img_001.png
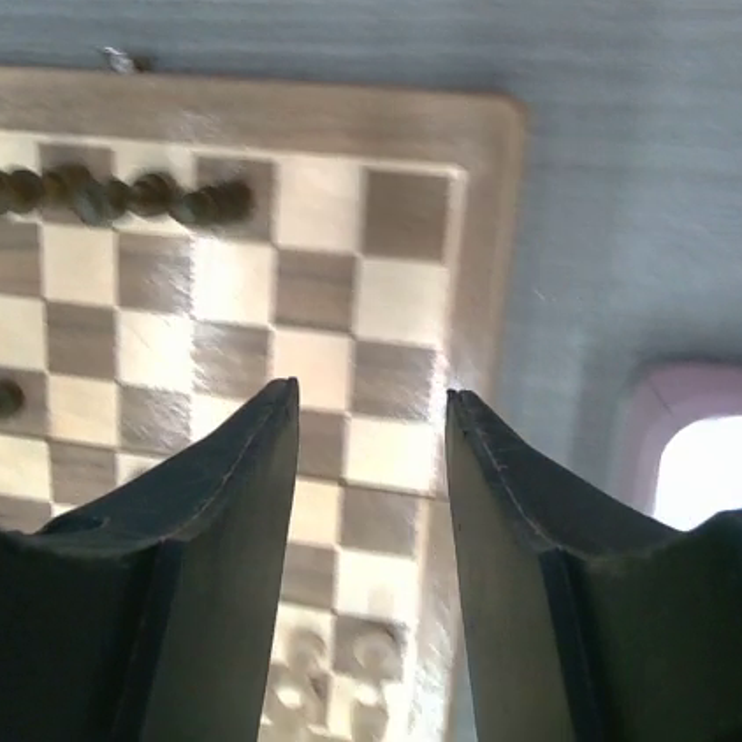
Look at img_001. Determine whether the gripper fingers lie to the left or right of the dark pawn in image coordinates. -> right
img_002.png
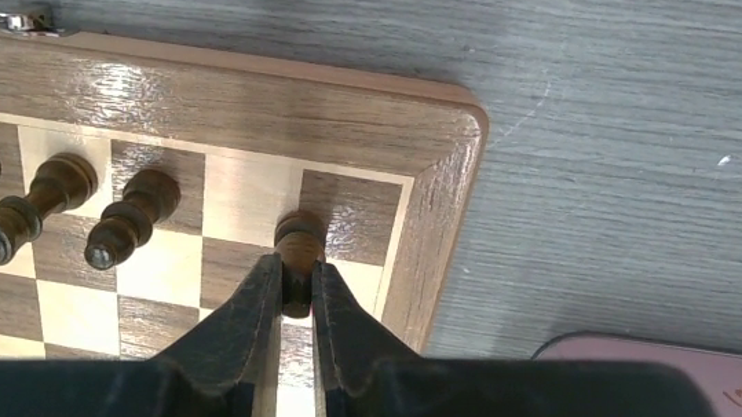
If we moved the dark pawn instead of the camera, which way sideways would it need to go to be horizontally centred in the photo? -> right
